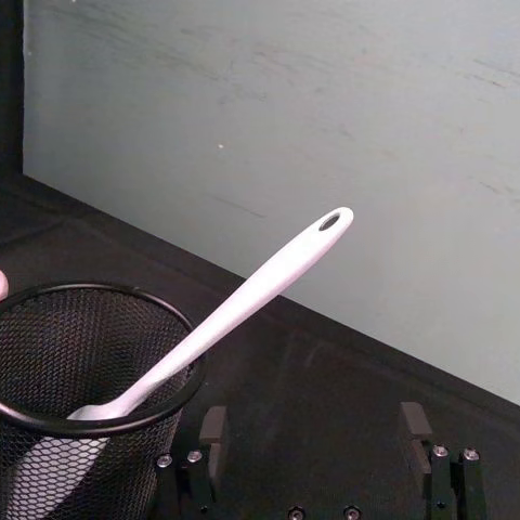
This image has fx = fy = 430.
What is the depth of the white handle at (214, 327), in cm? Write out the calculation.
True size ≈ 12.7 cm
Endpoints: (120, 408), (351, 210)
Size in pixels = √((351 - 120)² + (408 - 210)²) = 304 px
Depth = focal length × true size / size in pixels = 430 × 12.7 / 304 = 18.0 cm
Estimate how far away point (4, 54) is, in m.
0.74
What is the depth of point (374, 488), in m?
0.28
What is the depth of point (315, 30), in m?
0.62
